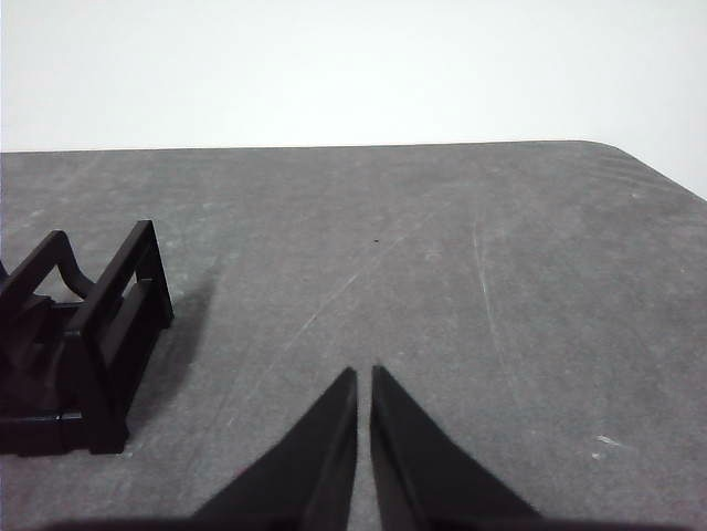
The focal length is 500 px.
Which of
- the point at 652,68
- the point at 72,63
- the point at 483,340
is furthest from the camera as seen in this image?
the point at 652,68

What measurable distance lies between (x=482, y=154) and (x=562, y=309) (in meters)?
0.365

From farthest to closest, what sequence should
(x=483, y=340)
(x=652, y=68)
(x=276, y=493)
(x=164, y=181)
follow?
(x=652, y=68), (x=164, y=181), (x=483, y=340), (x=276, y=493)

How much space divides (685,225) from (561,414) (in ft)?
1.070

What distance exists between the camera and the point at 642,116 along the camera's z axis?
72.2 centimetres

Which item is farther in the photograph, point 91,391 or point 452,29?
point 452,29

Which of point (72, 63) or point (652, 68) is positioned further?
point (652, 68)

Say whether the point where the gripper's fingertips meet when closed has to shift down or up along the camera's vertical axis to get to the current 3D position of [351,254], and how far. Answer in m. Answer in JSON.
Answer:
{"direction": "up", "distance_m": 0.038}

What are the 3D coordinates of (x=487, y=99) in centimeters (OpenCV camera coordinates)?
(17.4, -23.0, 69.5)

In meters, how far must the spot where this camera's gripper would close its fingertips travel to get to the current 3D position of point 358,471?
0.149

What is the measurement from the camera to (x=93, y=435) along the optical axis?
0.830 ft

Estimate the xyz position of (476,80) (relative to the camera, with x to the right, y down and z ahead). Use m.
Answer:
(0.156, -0.250, 0.681)

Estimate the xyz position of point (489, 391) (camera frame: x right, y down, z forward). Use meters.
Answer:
(0.077, 0.077, 0.301)

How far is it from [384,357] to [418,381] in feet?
0.095

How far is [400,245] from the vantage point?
46.0 centimetres

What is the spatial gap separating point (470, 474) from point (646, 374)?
0.292 meters

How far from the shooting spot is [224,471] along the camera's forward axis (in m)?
0.251

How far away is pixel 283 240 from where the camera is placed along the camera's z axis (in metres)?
0.467

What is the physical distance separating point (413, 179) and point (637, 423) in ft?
1.275

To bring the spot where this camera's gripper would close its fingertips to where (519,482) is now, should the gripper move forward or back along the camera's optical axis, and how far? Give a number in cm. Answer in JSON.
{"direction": "forward", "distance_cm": 12.5}

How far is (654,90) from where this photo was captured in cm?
70.3

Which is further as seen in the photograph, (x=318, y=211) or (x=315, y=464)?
(x=318, y=211)

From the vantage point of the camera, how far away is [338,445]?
8.7 cm

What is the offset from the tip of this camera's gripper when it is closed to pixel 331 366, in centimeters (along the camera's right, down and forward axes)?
(-2.0, 3.6, 19.5)

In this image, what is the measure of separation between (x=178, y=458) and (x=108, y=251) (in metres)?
0.253

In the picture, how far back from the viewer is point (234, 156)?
0.675 m

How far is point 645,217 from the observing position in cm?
51.7
